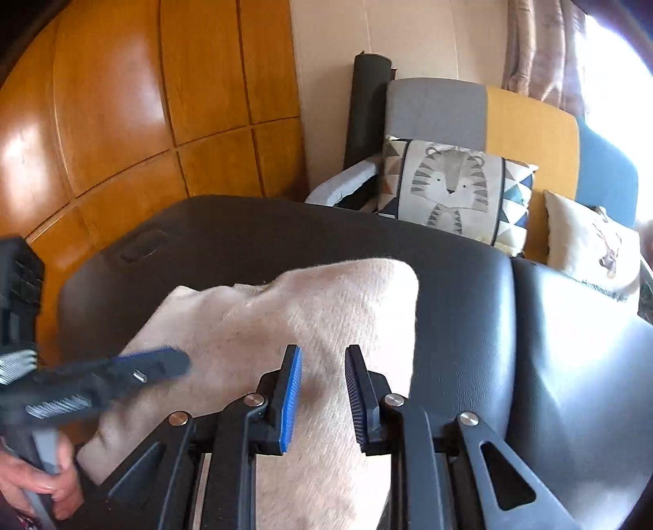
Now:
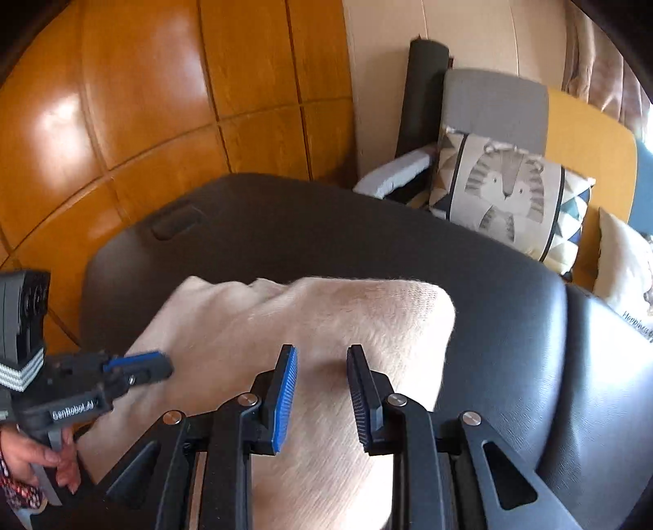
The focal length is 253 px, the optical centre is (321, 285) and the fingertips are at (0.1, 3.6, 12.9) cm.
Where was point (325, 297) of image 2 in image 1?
[310, 284]
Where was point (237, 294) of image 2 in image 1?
[225, 295]
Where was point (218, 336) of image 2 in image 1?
[210, 337]
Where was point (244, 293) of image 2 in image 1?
[231, 294]
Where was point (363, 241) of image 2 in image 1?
[323, 245]
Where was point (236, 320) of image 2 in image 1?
[228, 320]
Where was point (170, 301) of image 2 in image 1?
[162, 308]
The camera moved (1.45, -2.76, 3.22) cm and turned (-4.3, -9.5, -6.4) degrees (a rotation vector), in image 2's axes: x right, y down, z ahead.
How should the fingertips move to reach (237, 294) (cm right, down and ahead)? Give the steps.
Match in image 1: (225, 295)
Lens distortion: too large to triangulate
Depth by eye ~ 22.7 cm
Right of the camera ~ -7.9 cm
Down from the camera ~ 0.8 cm
From the fingertips = (right, down, depth) - fingertips = (-7.9, 0.8, 22.7) - (0.1, 3.6, 12.9) = (-8.0, -2.8, 9.8) cm
Between the fingers? no
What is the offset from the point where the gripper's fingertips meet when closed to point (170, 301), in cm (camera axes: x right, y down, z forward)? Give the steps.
Match in image 1: (162, 308)
Lens distortion: too large to triangulate
Depth by eye ~ 23.6 cm
Right of the camera ~ -16.2 cm
Down from the camera ~ 1.7 cm
From the fingertips = (right, down, depth) - fingertips = (-16.2, 1.7, 23.6) - (0.1, 3.6, 12.9) = (-16.3, -1.9, 10.7) cm
Between the fingers? no
